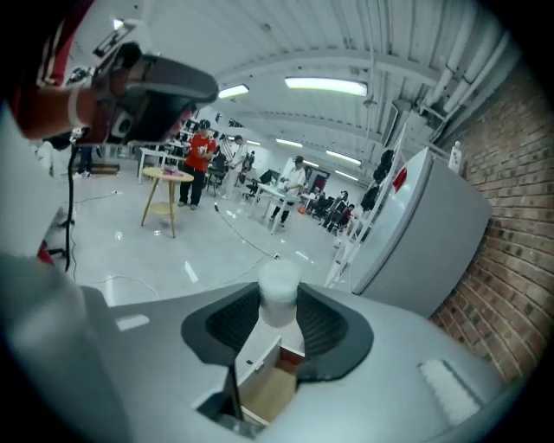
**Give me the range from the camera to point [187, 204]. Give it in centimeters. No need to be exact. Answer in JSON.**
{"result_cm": 222}

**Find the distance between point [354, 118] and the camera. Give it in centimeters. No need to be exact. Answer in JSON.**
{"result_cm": 207}

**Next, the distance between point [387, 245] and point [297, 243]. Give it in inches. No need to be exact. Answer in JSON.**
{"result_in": 79}

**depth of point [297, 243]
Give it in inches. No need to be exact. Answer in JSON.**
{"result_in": 98}

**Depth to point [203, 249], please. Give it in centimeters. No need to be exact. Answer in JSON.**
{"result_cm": 139}

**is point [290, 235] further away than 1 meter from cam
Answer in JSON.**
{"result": true}

